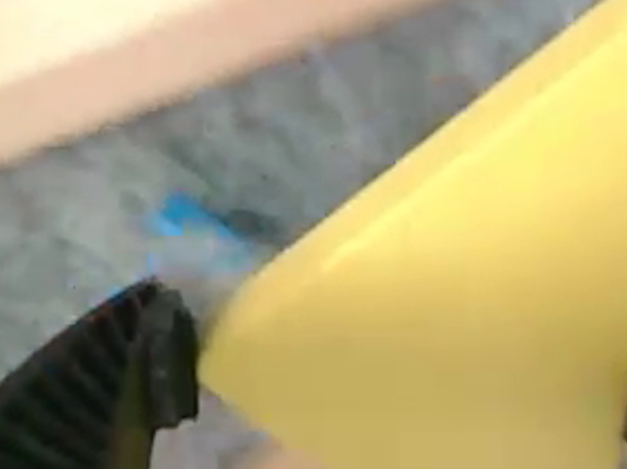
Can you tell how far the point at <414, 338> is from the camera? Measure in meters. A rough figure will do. About 0.11 m from the camera.
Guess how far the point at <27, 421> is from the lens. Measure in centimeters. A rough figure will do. About 10 cm from the camera.
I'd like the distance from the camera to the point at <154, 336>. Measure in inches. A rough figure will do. Depth: 5 in.
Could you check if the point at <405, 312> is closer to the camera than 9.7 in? Yep.
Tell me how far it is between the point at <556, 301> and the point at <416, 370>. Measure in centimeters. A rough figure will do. Best guess: 2 cm.
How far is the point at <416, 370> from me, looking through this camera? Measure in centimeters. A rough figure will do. Maybe 12 cm.
